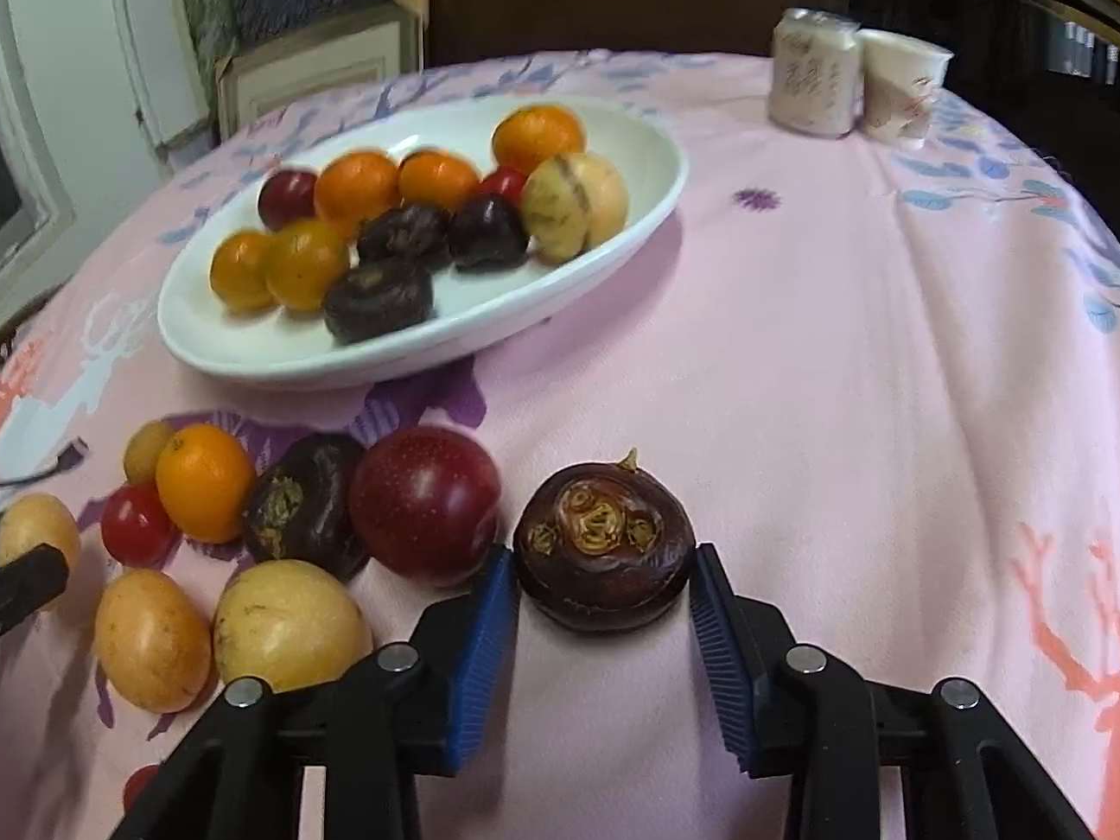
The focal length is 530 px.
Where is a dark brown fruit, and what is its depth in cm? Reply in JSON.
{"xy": [602, 542], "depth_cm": 11.0}
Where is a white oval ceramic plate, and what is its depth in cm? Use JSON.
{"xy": [651, 167], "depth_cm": 22.4}
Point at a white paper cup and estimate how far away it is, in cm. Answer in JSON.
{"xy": [905, 70], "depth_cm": 26.5}
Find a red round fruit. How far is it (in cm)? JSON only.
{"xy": [425, 491], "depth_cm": 11.3}
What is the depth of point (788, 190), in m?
0.262
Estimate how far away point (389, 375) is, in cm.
15.1
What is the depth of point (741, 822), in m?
0.090
